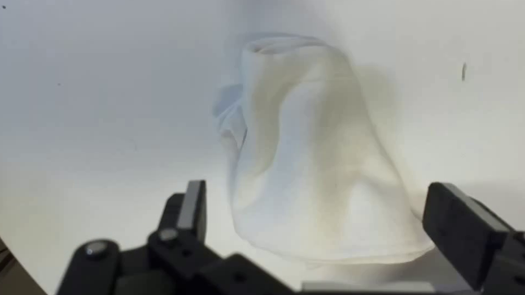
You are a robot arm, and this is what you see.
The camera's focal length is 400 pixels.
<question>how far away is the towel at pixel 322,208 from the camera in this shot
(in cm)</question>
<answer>approximately 28.3 centimeters</answer>
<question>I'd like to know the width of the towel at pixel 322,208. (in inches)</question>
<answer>approximately 4.8 inches</answer>
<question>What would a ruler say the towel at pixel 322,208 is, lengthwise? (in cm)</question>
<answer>approximately 17.1 centimeters</answer>
